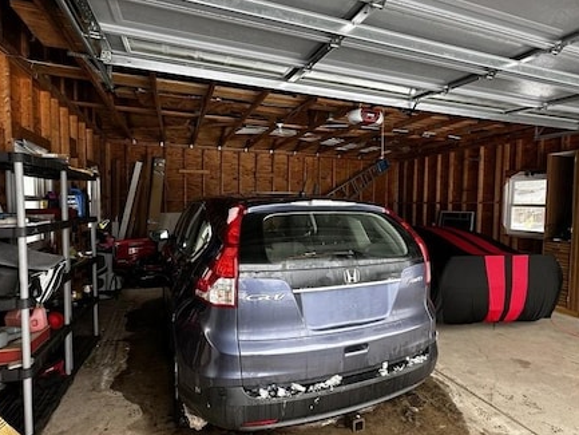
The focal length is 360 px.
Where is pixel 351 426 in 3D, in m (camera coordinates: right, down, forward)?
(0.39, 1.30, 2.23)

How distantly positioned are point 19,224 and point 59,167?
2.25ft

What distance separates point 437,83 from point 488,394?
2740mm

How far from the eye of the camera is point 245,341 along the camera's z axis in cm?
171

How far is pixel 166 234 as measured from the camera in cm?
411

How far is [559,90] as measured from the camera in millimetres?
3510

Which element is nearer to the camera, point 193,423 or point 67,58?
point 193,423

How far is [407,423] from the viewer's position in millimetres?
2270

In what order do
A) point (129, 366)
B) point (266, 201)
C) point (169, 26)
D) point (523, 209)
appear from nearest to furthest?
point (266, 201) → point (169, 26) → point (129, 366) → point (523, 209)

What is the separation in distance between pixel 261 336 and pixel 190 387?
0.48m

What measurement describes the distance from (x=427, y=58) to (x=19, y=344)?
3.33m

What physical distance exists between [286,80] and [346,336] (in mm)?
2422

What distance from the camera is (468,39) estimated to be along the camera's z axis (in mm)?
2494

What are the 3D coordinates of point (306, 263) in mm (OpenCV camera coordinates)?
(92, 231, 1833)

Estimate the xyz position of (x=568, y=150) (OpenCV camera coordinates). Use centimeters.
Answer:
(433, -103, 544)

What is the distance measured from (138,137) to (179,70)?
534 centimetres

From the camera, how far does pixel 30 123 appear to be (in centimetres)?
351

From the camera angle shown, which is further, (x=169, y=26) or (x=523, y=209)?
(x=523, y=209)

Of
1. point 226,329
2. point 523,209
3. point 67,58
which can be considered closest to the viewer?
point 226,329

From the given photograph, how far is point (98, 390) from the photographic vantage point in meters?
2.75

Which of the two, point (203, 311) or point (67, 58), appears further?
point (67, 58)

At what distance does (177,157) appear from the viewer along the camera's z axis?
27.7ft

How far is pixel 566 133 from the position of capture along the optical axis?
5296mm
